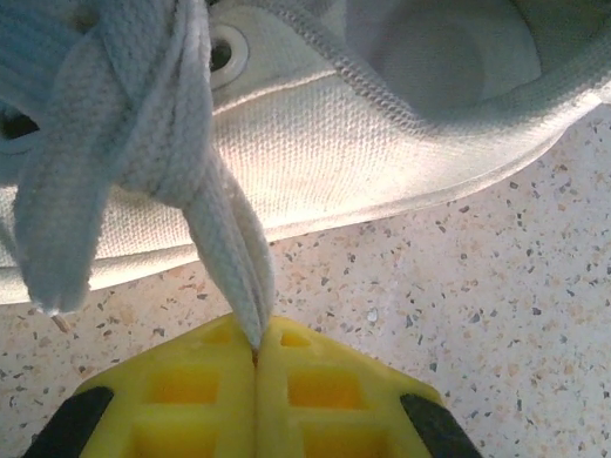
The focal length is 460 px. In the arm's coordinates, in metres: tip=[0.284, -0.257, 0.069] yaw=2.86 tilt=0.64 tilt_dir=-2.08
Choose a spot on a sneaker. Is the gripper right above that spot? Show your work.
Sneaker: at (367, 141)
Spot straight below the gripper: (227, 306)
Offset right in the picture ≈ 0.018 m
Offset up in the picture ≈ 0.039 m
Picture right, in the arm's axes = (cos(yaw), sin(yaw)) = (cos(2.86), sin(2.86)) = (-0.961, 0.278)
Picture up, in the arm's axes = (-sin(yaw), cos(yaw)) = (-0.278, -0.961)
Move = offset right × picture right + offset up × picture up = 0.018 × (-0.961, 0.278) + 0.039 × (-0.278, -0.961) = (-0.028, -0.032) m
Goal = tip + move = (0.284, -0.257) + (-0.028, -0.032) = (0.256, -0.289) m
Distance to move = √((-0.028)² + (-0.032)²) = 0.043 m
Lined up (within 0.02 m)? 0.043 ≥ 0.02, so no
